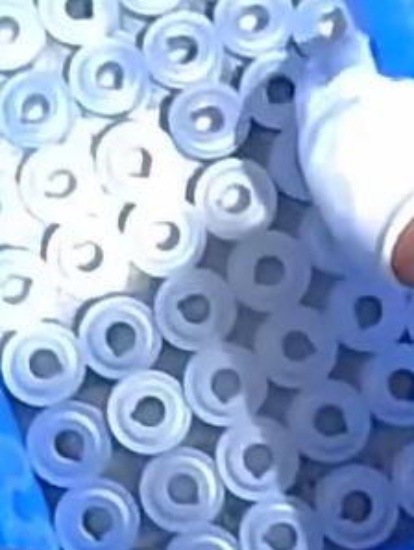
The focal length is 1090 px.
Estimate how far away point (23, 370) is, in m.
0.606
